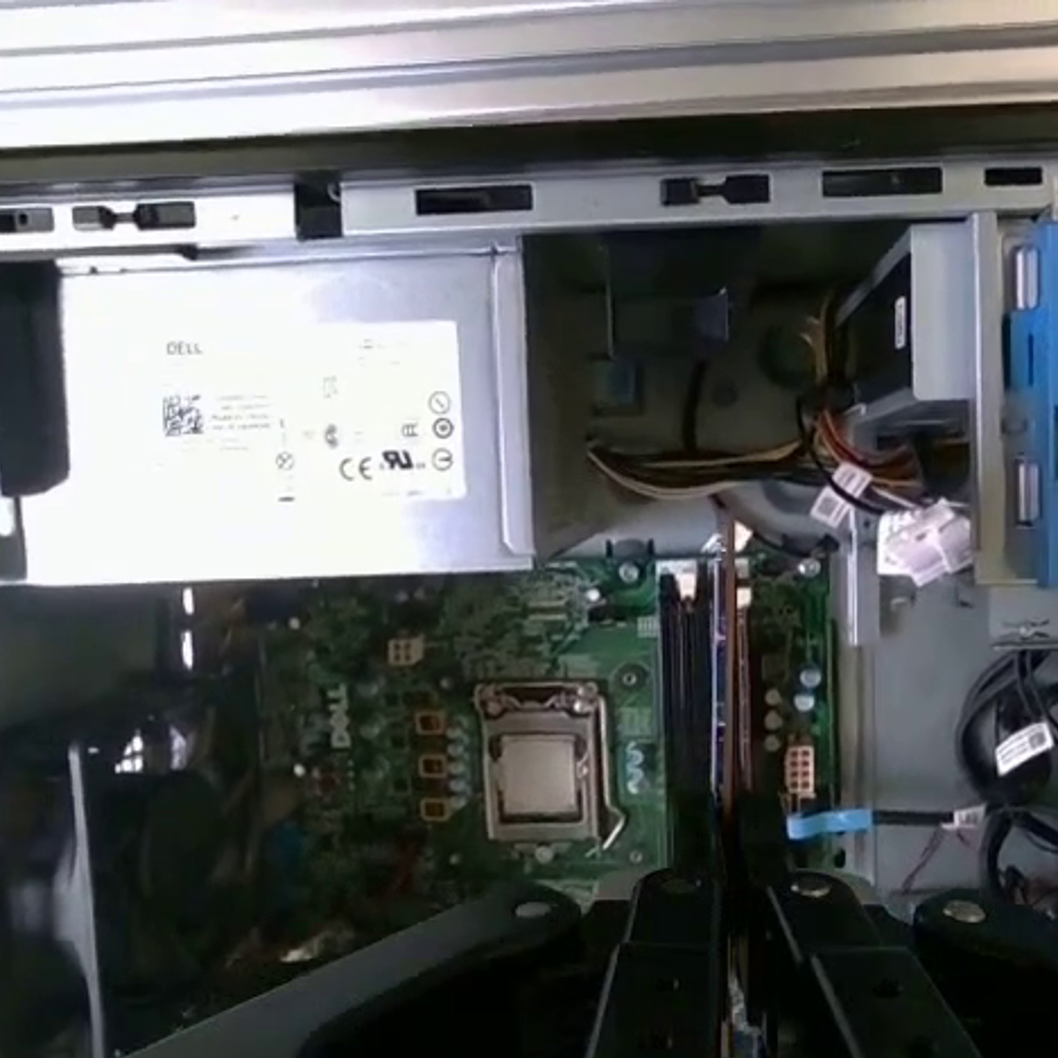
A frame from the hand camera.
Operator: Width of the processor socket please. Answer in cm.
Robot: 5.1
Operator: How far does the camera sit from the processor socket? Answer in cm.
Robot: 36.2
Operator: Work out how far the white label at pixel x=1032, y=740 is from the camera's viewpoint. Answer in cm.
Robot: 33.3
